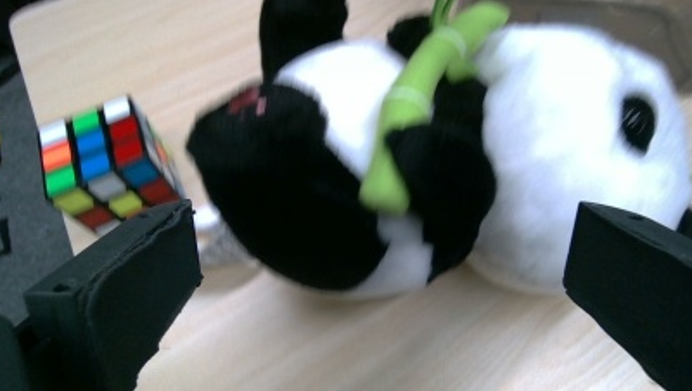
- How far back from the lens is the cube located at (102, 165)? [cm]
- Approx. 20.4 cm
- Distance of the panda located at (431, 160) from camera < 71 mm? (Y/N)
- N
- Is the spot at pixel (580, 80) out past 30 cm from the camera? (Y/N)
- N
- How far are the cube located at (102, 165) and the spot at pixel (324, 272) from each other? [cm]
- Approx. 14.4 cm
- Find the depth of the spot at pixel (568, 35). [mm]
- Approx. 153 mm
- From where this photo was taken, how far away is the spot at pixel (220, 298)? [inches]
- Approx. 8.9 in
